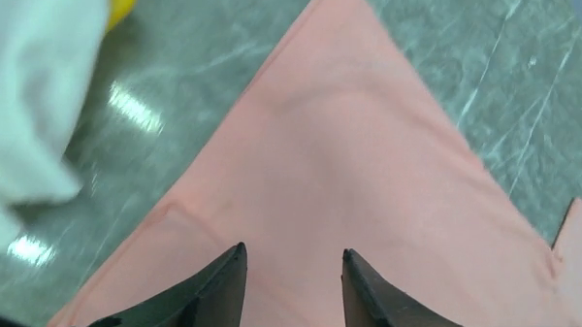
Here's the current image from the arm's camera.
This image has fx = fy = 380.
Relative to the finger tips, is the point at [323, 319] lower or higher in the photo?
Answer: The point at [323, 319] is lower in the photo.
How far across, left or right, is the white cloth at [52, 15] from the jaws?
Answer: Just about 10.0 cm left.
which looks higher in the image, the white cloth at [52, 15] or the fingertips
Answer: The white cloth at [52, 15] is higher in the image.
